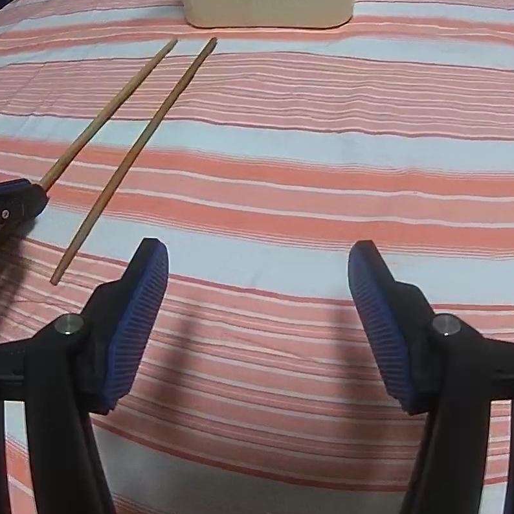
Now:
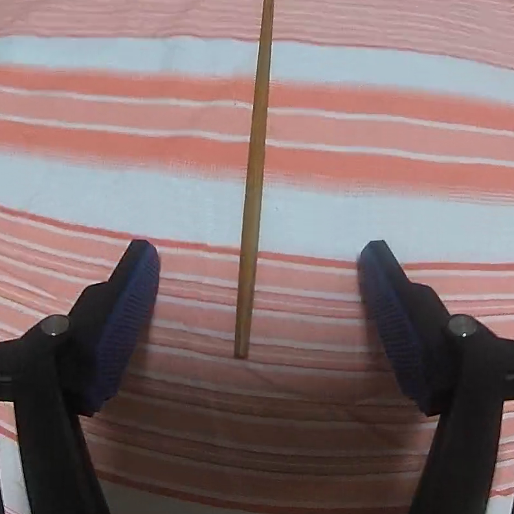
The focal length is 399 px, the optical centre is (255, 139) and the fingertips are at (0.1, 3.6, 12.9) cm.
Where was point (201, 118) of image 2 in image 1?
[391, 206]
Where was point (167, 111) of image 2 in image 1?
[361, 200]
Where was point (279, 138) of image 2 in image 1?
[449, 219]
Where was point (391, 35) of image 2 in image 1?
[512, 127]
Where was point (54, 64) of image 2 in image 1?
[236, 153]
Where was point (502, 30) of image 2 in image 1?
out of view
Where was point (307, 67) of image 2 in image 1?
[458, 159]
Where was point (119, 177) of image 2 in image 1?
[328, 256]
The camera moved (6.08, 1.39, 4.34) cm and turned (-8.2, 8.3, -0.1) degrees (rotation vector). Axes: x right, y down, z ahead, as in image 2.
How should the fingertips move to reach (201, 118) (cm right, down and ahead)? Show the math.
Match in image 1: (391, 206)
Lens distortion: small
Without the rotation = (391, 206) rotated by (8.2, -8.3, 0.1) degrees = (328, 147)
Disparity in x = 328 - 201 = 127 px
Pixels from centre = 328 - 255 = 73 px
Depth = (focal length * move right - pixels from centre * move ahead) / disparity = (399 * 6.08 - 73 * 4.34) / 127 = (2425.92 - 316.82) / 127 = 2109.1 / 127 = 16.6 cm
Right of the camera = (x - centre x) * depth / focal length = (201 - 255) * 16.6 / 399 = -2.2 cm
Down from the camera = (y - centre y) * depth / focal length = (118 - 139) * 16.6 / 399 = -0.9 cm
Offset = (right, down, depth) - fingertips = (-2.2, -0.9, 16.6) - (0.1, 3.6, 12.9) = (-2.3, -4.5, 3.7) cm
If I closed now, would that point be between the fingertips? no
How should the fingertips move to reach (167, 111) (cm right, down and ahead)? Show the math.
Match in image 1: (361, 200)
Lens distortion: small
Without the rotation = (361, 200) rotated by (8.2, -8.3, 0.1) degrees = (300, 142)
Disparity in x = 300 - 167 = 133 px
Pixels from centre = 300 - 255 = 45 px
Depth = (focal length * move right - pixels from centre * move ahead) / disparity = (399 * 6.08 - 45 * 4.34) / 133 = (2425.92 - 195.3) / 133 = 2230.62 / 133 = 16.8 cm
Right of the camera = (x - centre x) * depth / focal length = (167 - 255) * 16.8 / 399 = -3.7 cm
Down from the camera = (y - centre y) * depth / focal length = (111 - 139) * 16.8 / 399 = -1.2 cm
Offset = (right, down, depth) - fingertips = (-3.7, -1.2, 16.8) - (0.1, 3.6, 12.9) = (-3.8, -4.8, 3.9) cm
If I closed now, would that point be between the fingertips? no
